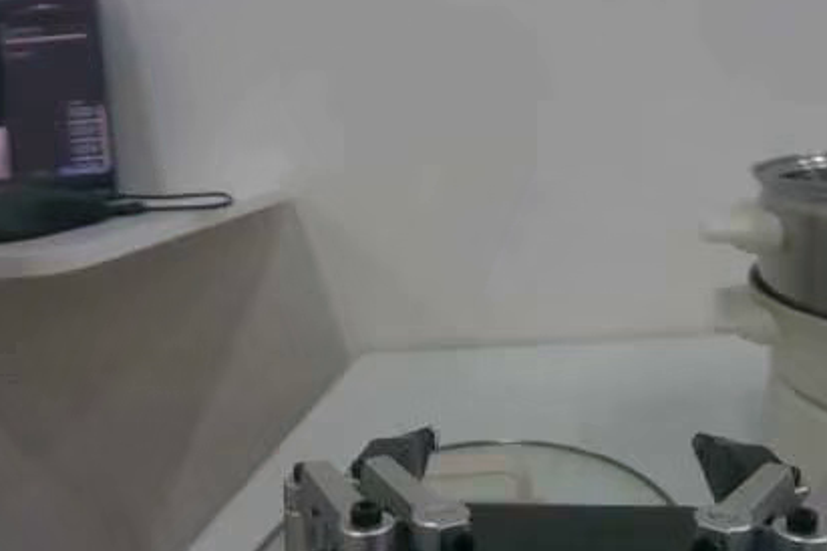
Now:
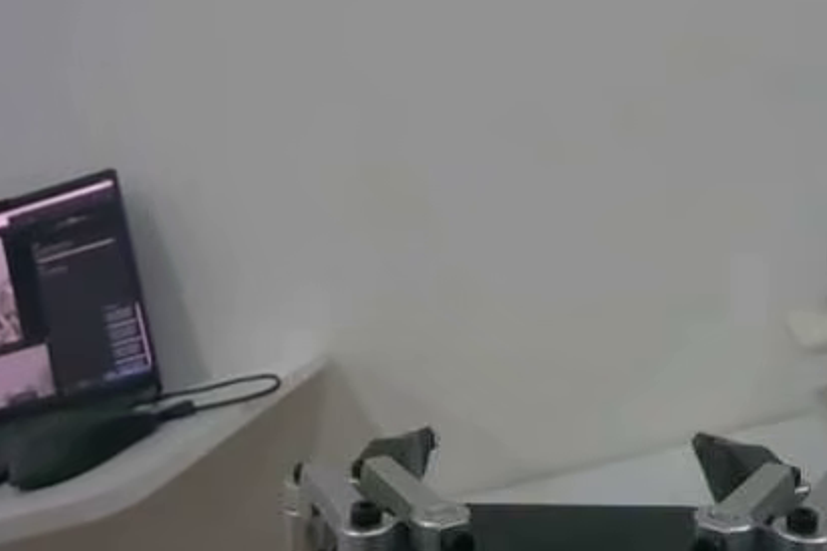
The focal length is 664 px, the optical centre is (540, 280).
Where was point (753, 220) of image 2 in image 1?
[715, 139]
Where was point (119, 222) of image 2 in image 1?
[92, 18]
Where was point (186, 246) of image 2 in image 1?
[159, 57]
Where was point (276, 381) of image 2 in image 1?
[229, 199]
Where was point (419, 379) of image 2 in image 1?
[370, 231]
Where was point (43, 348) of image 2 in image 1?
[1, 131]
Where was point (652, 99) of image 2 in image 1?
[644, 0]
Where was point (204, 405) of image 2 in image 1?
[156, 206]
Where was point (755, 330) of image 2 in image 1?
[694, 245]
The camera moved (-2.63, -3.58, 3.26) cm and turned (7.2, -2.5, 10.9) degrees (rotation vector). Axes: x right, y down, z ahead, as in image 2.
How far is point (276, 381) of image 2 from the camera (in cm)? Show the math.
In image 1: (229, 199)
Lens distortion: small
Without the rotation = (229, 199) rotated by (-7.2, 2.5, -10.9) degrees = (262, 339)
Shift in y = 339 - 381 = -42 px
Pixels from centre = 339 - 280 = 59 px
Depth = (focal length × move down - pixels from centre × move ahead) / shift = (664 × (-3.58) - 59 × 3.26) / (-42) = (-2377.12 - 192.34) / (-42) = -2569.46 / (-42) = 61.2 cm
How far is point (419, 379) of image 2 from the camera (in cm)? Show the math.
In image 1: (370, 231)
Lens distortion: small
Without the rotation = (370, 231) rotated by (-7.2, 2.5, -10.9) degrees = (402, 344)
Shift in y = 344 - 379 = -35 px
Pixels from centre = 344 - 280 = 64 px
Depth = (focal length × move down - pixels from centre × move ahead) / shift = (664 × (-3.58) - 64 × 3.26) / (-35) = (-2377.12 - 208.64) / (-35) = -2585.76 / (-35) = 73.9 cm
